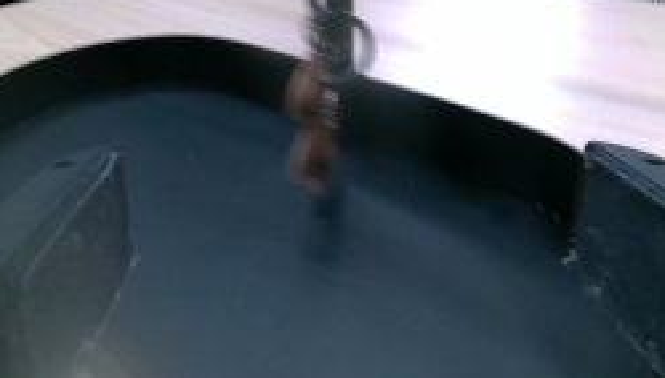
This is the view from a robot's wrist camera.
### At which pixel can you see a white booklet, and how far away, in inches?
Not found.

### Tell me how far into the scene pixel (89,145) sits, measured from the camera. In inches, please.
10.6 inches.

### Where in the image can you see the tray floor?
(269,328)

